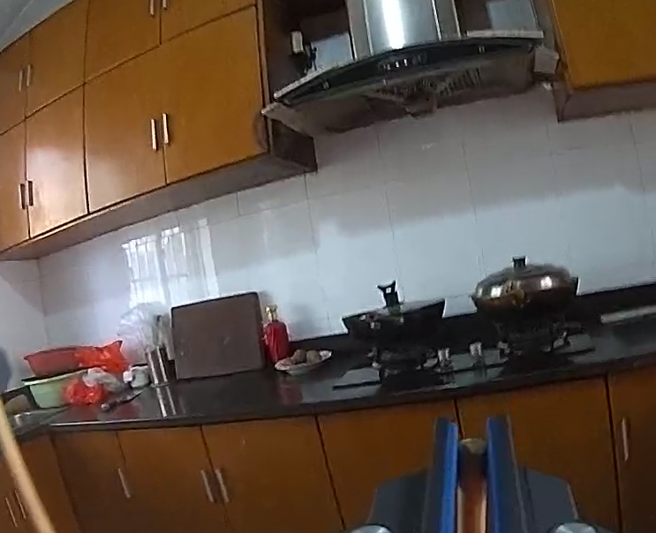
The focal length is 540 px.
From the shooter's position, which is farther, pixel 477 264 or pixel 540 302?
pixel 477 264

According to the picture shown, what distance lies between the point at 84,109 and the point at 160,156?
492mm

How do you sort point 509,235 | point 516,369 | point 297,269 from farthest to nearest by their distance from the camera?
1. point 297,269
2. point 509,235
3. point 516,369

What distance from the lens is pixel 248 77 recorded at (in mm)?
1690

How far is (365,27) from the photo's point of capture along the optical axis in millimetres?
1628

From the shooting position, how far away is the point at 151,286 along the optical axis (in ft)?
7.566

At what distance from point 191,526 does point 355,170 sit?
1.356 metres

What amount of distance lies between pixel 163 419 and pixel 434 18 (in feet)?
4.883

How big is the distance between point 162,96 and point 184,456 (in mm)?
1194

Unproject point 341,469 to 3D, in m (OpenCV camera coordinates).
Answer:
(0.019, 0.543, 1.402)

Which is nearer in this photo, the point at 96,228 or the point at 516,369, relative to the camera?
the point at 516,369

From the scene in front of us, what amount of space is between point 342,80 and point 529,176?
0.732 metres

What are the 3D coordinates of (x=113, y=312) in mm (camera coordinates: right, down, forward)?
(-1014, 195, 2392)

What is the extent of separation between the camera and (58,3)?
2.101m

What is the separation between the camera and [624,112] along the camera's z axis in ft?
5.328

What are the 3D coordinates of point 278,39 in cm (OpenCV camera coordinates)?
(-20.8, -79.1, 180.0)

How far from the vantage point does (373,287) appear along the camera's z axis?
1.944 m

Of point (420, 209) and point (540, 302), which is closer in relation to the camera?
point (540, 302)

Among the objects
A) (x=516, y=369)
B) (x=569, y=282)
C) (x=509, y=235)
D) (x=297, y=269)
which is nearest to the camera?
(x=516, y=369)

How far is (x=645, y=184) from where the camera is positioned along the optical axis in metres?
1.606

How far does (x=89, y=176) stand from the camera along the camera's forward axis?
6.382ft

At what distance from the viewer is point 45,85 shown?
206.0 centimetres

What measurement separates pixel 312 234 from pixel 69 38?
4.587 ft
